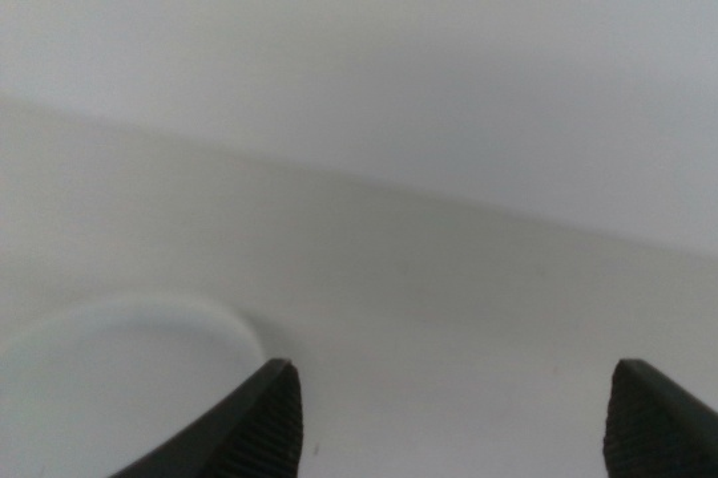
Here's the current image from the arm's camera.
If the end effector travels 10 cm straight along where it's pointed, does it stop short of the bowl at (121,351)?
Yes.
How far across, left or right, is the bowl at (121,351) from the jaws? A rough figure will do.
Left: 23 cm.
